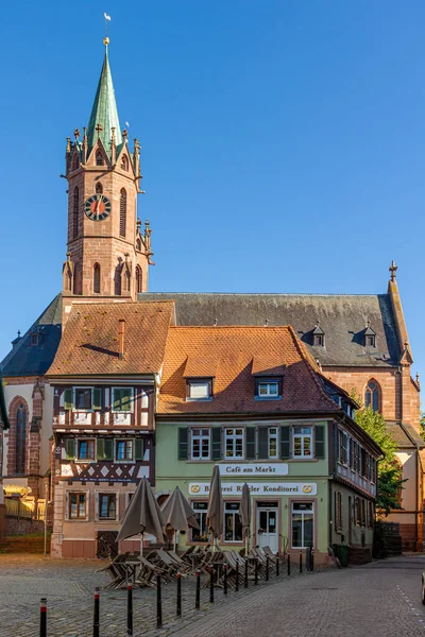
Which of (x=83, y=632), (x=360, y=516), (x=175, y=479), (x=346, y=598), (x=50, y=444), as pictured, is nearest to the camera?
(x=83, y=632)

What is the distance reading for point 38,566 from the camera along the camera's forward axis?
111ft

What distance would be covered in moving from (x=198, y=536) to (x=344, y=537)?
241 inches

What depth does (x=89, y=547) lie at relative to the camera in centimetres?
4047

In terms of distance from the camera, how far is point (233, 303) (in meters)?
72.8

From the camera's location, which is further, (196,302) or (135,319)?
(196,302)

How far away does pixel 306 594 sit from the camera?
22.2 m

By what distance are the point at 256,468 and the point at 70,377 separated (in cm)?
822

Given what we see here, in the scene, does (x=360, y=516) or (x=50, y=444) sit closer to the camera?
(x=360, y=516)

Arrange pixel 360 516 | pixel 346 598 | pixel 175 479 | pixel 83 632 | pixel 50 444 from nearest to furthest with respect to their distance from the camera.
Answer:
pixel 83 632 < pixel 346 598 < pixel 175 479 < pixel 360 516 < pixel 50 444

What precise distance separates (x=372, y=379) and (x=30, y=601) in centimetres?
5277

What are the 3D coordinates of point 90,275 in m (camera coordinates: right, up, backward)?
(-7.68, 2.72, -66.50)

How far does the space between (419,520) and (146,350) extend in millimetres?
31900

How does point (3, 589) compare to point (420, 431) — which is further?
point (420, 431)

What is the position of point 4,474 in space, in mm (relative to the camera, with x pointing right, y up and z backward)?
(-13287, -9957, -67375)

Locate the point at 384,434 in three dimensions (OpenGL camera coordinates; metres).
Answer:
(10.17, -6.90, -62.44)

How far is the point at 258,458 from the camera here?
40156 mm

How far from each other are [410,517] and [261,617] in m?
53.0

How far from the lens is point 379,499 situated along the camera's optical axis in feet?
192

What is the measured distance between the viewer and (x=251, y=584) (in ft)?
83.8

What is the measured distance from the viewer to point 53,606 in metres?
19.0

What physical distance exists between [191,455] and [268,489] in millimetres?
3387

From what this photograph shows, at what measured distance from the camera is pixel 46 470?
67.0 meters
